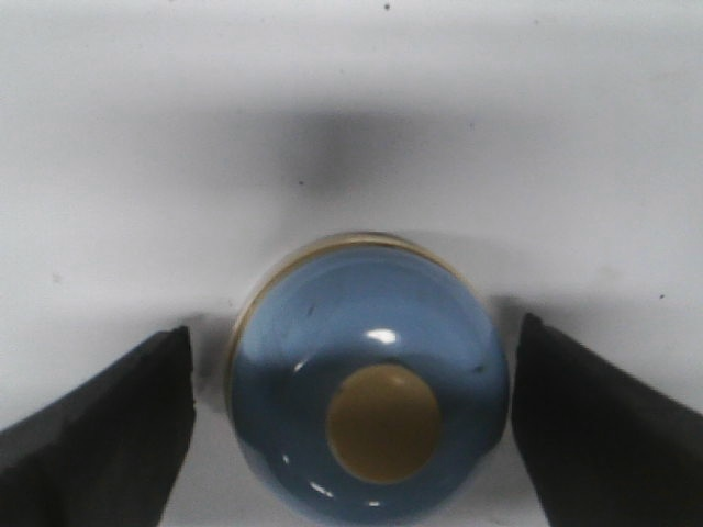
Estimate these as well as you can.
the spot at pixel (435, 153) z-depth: 138 millimeters
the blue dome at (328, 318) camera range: 98 millimeters
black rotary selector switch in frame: N
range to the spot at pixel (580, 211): 143 millimeters
